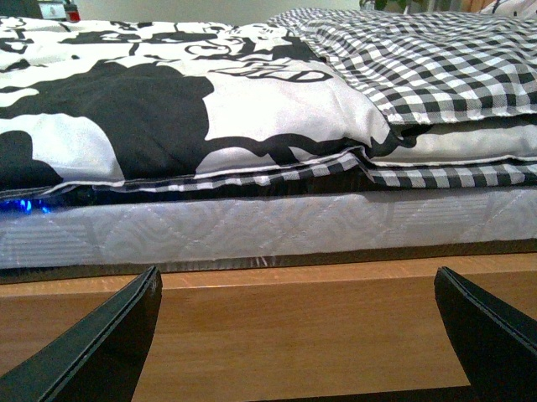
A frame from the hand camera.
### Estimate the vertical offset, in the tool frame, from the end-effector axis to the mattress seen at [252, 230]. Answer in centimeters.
The gripper should go 8.1 cm down.

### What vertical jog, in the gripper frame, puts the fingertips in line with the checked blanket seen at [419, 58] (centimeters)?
It's 3.2 cm up.

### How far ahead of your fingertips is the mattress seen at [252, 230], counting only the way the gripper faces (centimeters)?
Still 14.4 cm.

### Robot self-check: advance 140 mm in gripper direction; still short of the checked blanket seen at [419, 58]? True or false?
true

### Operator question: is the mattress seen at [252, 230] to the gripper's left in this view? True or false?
true

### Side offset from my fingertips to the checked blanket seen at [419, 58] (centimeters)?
Approximately 13.9 cm right.

